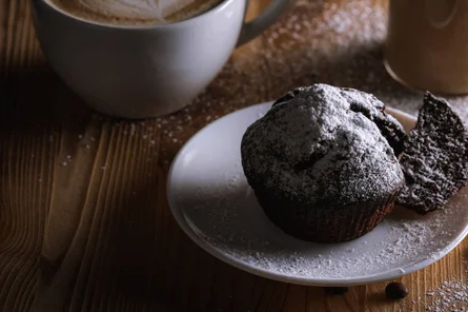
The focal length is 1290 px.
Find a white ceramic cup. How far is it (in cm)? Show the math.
Position in the image: (155, 47)
Edges: (49, 62), (289, 5)
Span in the image = √((289 − 49)² + (62 − 5)²) = 247 px
Physical span ≈ 12.3 cm
Distance = focal length × physical span / span in the image = 1290 × 12.3 / 247 = 64.2 cm
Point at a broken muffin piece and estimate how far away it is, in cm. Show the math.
Position in the image: (434, 157)
Edges: (425, 213), (444, 100)
Span in the image = √((444 − 425)² + (213 − 100)²) = 115 px
Physical span ≈ 5.3 cm
Distance = focal length × physical span / span in the image = 1290 × 5.3 / 115 = 59.5 cm
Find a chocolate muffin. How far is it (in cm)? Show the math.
Position in the image: (325, 162)
Edges: (241, 150), (403, 175)
Span in the image = √((403 − 241)² + (175 − 150)²) = 164 px
Physical span ≈ 7.2 cm
Distance = focal length × physical span / span in the image = 1290 × 7.2 / 164 = 56.6 cm
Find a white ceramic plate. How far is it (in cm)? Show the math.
Position in the image: (279, 253)
Edges: (167, 188), (449, 251)
Span in the image = √((449 − 167)² + (251 − 188)²) = 289 px
Physical span ≈ 13.0 cm
Distance = focal length × physical span / span in the image = 1290 × 13.0 / 289 = 58.0 cm
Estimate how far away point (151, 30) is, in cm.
62.2
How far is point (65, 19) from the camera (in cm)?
62.2
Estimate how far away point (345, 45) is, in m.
0.735
